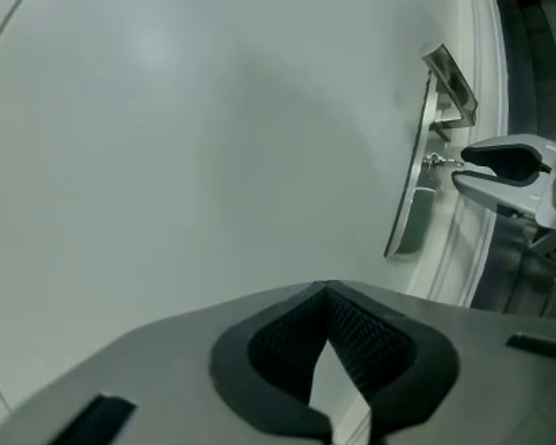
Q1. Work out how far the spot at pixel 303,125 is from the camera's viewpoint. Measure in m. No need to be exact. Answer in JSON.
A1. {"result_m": 0.16}

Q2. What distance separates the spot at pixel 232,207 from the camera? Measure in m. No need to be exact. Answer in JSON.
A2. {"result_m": 0.16}

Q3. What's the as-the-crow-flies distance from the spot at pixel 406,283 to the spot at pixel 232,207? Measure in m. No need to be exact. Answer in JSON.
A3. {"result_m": 0.26}

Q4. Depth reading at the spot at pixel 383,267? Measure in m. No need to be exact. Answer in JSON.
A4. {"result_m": 0.23}

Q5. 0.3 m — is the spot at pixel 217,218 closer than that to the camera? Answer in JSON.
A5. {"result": true}

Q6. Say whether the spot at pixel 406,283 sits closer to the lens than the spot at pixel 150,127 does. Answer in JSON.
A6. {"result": false}

